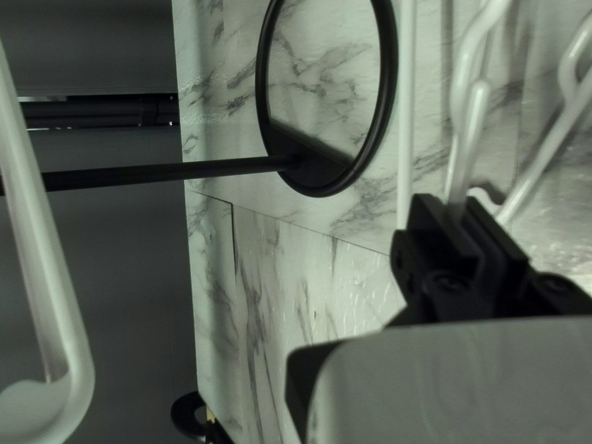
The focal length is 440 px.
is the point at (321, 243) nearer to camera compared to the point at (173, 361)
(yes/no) Yes
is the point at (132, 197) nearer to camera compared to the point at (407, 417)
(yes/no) No
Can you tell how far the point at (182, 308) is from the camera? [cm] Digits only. 73.3
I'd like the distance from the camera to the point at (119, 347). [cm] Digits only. 68.9
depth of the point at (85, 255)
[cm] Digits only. 64.7
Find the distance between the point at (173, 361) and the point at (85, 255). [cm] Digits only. 23.0
